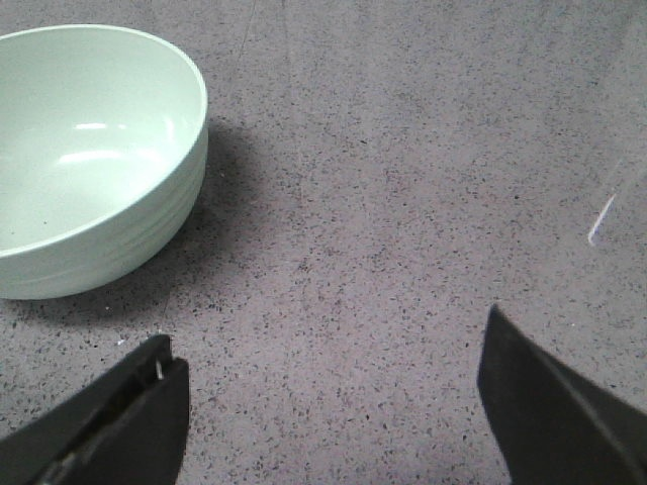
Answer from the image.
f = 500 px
Estimate the left/right move needed to align the gripper with the bowl at pixel column 104, row 135. In cm, please. Roughly 16.6 centimeters left for the bowl at pixel column 104, row 135.
If the hand keeps moving straight where it points, how far until the fingertips are level with the bowl at pixel column 104, row 135, in cm? About 27.6 centimeters along the axis.
